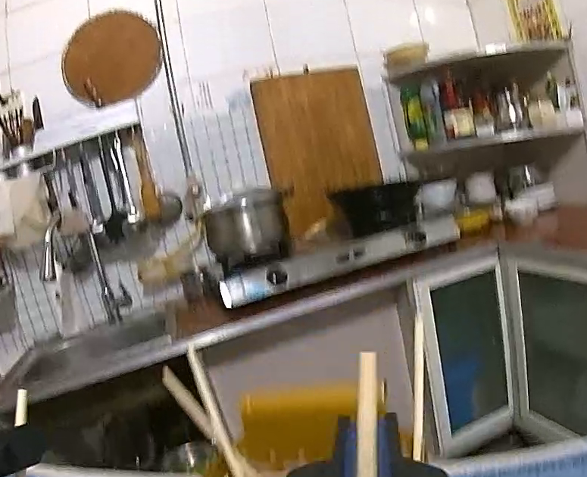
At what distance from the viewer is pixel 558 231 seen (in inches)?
48.90

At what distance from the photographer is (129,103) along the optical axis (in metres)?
1.52

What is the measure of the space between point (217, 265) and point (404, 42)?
121.1cm

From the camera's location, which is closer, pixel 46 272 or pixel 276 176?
pixel 46 272

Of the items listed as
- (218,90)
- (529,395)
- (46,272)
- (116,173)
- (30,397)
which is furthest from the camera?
(218,90)

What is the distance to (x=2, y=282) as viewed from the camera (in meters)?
1.41

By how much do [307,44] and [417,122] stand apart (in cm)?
52.9

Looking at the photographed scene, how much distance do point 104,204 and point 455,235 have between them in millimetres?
1141

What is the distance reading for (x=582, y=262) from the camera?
3.210ft

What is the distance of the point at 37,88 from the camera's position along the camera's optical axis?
1441 millimetres

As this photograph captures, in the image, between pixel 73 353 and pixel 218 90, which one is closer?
pixel 73 353

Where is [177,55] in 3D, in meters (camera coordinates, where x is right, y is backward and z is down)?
(-0.432, -1.572, -0.667)

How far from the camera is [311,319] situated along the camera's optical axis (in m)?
1.21

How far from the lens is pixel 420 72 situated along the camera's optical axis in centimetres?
167.7

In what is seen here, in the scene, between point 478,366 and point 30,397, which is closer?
point 30,397

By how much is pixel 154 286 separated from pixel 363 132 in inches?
37.63

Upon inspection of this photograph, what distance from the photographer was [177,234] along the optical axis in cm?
159.9

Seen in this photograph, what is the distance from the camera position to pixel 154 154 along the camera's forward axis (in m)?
1.56

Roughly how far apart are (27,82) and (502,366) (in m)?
1.91

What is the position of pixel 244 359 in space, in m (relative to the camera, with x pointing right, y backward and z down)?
(-0.129, -1.157, 0.303)

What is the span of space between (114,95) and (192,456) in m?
1.22

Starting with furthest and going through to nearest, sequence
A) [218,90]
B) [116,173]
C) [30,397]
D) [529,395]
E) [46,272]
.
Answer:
[218,90] → [116,173] → [529,395] → [46,272] → [30,397]

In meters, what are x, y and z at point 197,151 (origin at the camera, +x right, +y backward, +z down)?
(-0.343, -1.613, -0.312)
